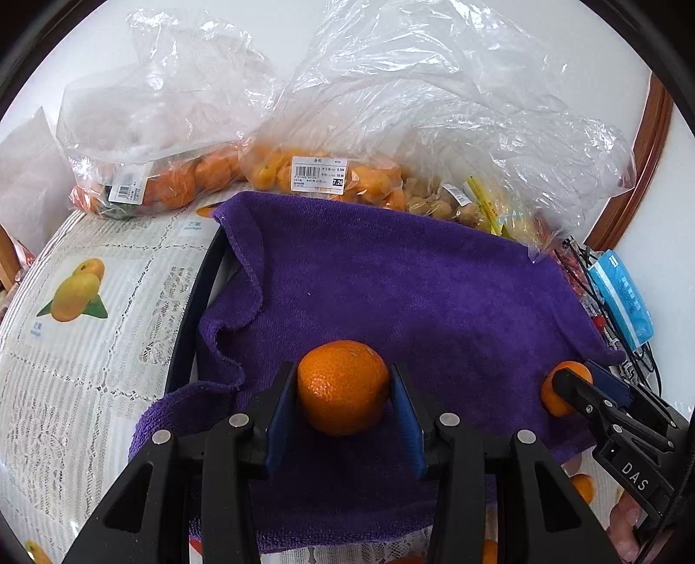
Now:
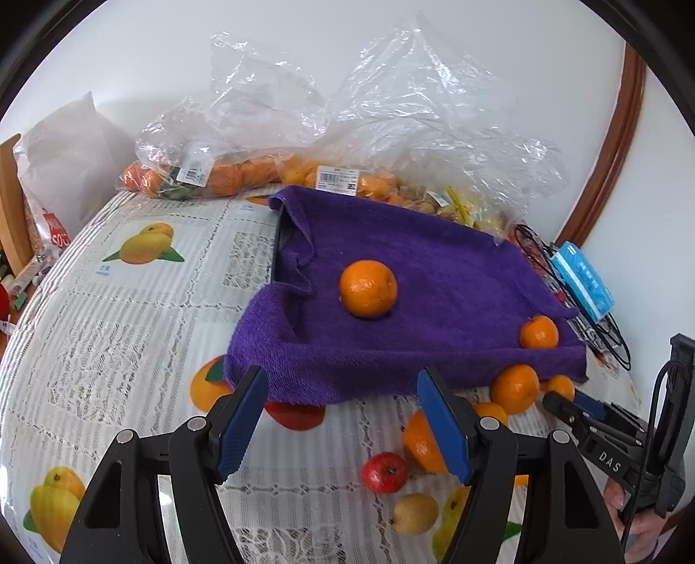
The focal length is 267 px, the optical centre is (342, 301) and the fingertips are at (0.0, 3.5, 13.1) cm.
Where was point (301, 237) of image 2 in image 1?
[244, 276]
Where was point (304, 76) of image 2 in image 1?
[238, 35]
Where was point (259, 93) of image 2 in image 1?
[187, 73]
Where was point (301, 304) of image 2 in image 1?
[233, 398]
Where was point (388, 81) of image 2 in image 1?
[370, 25]
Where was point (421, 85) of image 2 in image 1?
[421, 20]
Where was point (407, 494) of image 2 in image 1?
out of view
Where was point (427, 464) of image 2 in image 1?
out of view
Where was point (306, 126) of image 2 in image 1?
[254, 106]
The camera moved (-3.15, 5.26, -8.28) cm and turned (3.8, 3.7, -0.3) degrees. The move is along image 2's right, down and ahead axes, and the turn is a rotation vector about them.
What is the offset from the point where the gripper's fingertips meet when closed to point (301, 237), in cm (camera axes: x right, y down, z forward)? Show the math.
Same point in image 1: (244, 276)
Lens distortion: small
Without the rotation = (244, 276) rotated by (-3.8, -3.7, 0.3) degrees = (224, 293)
Parallax in x = 224 - 301 = -77 px
Pixels from centre = 224 - 342 = -118 px
Depth = (focal length * move right - pixels from centre * move ahead) / parallax = (267 * (-3.15) - (-118) * (-8.28)) / (-77) = (-841.05 - 977.04) / (-77) = -1818.09 / (-77) = 23.6 cm
Right of the camera ≈ -3.8 cm
Down from the camera ≈ -5.8 cm
From the fingertips = (right, down, depth) - fingertips = (-3.8, -5.8, 23.6) - (0.0, 3.5, 13.1) = (-3.8, -9.3, 10.5) cm
If I closed now, would that point be between the fingertips? no
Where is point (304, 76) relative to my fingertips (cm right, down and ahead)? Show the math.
Same point in image 1: (238, 35)
Lens distortion: too large to triangulate
Depth ≈ 17.9 cm
Right of the camera ≈ -3.5 cm
Down from the camera ≈ -20.7 cm
From the fingertips = (right, down, depth) - fingertips = (-3.5, -20.7, 17.9) - (0.0, 3.5, 13.1) = (-3.5, -24.2, 4.8) cm
If I closed now, would that point be between the fingertips? no
